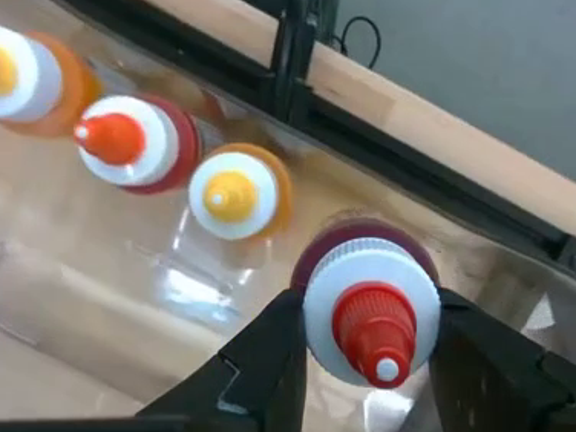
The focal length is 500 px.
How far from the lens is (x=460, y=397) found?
8.6 centimetres

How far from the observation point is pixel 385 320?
83mm

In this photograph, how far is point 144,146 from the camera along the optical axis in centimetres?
15.3

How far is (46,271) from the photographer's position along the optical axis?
0.262 m

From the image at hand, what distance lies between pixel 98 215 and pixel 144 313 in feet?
0.180

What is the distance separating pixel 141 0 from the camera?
0.771 ft

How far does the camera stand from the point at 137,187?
0.542ft

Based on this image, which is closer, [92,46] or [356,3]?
[92,46]

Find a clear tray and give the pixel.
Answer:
(40, 296)

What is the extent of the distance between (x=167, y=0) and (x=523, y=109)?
1002 mm

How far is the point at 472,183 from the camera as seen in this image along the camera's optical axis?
23.0 cm

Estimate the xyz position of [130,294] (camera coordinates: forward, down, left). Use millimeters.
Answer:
(261, 41, 80)

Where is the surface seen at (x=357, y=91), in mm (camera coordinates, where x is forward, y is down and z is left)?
(248, -62, -35)

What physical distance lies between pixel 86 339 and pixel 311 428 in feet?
0.415

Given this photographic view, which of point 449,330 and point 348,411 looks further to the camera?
point 348,411

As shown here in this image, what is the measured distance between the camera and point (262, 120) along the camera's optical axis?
0.236m

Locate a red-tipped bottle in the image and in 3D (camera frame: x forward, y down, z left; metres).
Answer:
(373, 310), at (0.085, 0.016, -0.015)

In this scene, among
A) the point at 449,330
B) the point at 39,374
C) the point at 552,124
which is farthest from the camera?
the point at 552,124

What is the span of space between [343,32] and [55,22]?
2.956 feet
